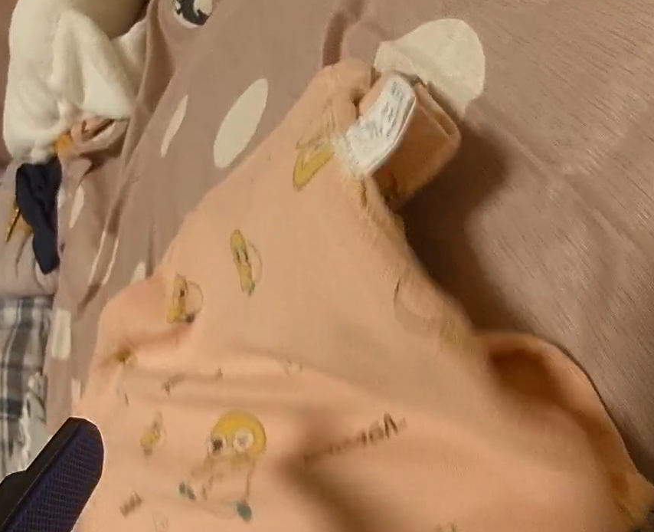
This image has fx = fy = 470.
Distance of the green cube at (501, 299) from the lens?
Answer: The camera can't see the green cube from here.
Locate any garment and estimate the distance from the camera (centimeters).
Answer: (305, 336), 13.9 centimetres
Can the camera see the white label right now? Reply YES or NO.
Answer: YES.
